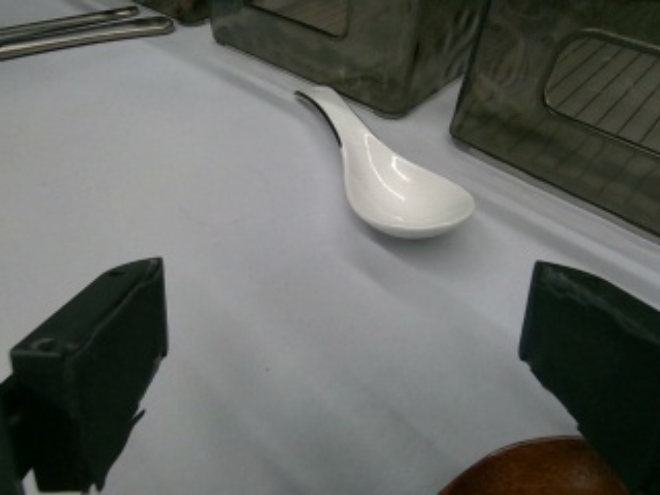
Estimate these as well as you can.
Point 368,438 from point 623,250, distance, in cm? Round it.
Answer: Around 12 centimetres, point to point.
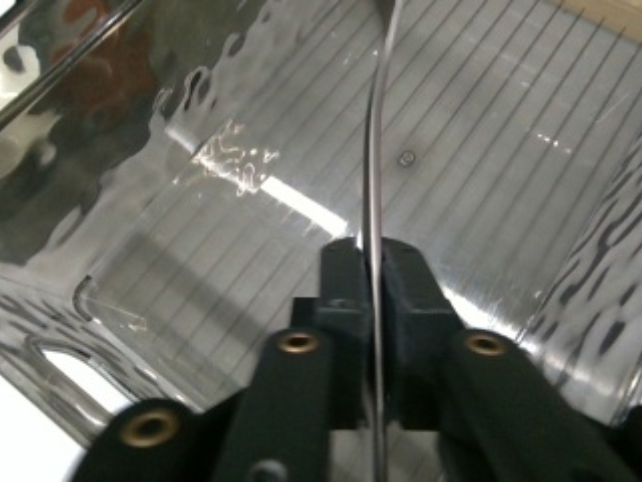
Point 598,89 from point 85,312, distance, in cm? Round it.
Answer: Around 24 centimetres, point to point.
